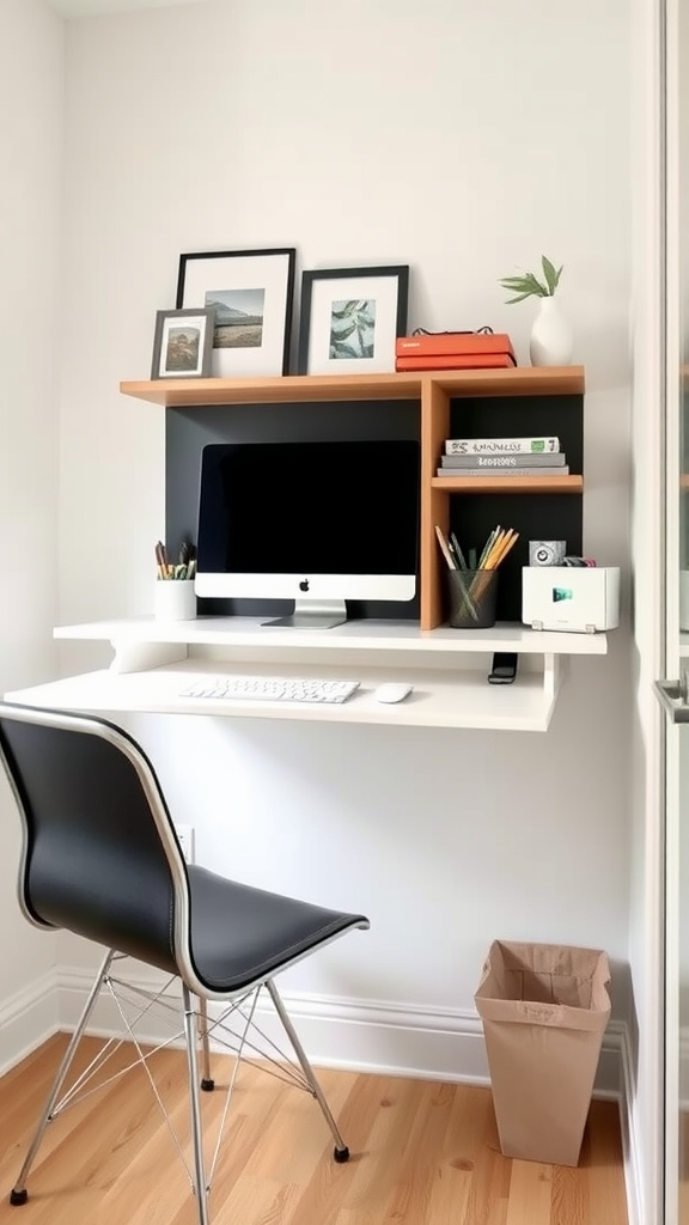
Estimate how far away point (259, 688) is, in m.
1.922
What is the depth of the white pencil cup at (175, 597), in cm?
228.1
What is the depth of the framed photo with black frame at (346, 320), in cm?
228.3
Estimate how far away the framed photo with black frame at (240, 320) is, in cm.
234.6
